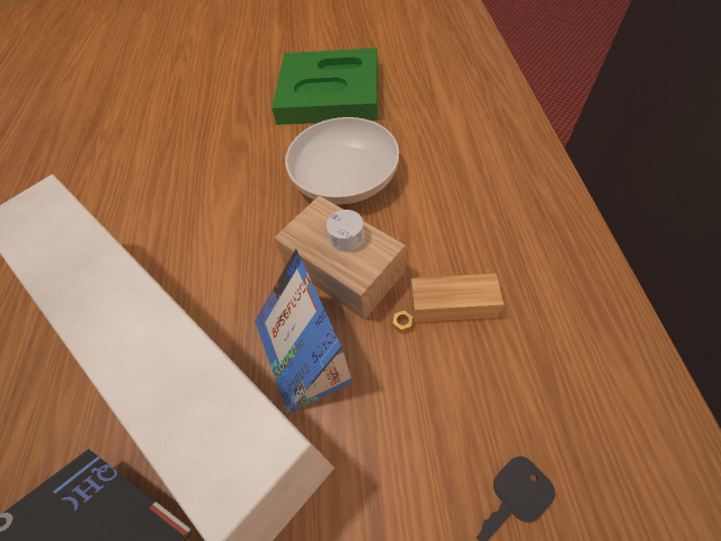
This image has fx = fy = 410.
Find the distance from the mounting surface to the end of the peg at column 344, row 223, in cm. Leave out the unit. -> 1.5
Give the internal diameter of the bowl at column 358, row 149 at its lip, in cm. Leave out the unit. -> 9.4
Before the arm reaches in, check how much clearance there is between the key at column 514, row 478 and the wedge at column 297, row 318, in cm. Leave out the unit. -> 9.9
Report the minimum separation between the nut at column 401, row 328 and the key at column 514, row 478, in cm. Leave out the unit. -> 9.8
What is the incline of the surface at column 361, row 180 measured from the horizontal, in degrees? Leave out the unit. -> 0
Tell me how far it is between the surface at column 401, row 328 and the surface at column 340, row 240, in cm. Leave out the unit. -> 7.3
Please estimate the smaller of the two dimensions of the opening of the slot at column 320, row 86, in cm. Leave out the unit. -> 2.9
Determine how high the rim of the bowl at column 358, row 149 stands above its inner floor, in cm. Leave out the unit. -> 2.0
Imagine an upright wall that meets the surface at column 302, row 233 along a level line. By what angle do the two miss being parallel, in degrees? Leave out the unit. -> 90
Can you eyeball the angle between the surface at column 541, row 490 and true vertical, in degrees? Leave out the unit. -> 90
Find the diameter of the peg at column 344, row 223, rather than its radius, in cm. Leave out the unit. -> 2.5
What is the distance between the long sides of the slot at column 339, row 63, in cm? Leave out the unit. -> 2.1
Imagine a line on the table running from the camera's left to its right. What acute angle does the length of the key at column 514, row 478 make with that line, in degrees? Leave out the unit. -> 40
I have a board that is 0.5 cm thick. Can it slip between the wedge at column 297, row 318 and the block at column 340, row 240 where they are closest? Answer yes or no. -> Yes.
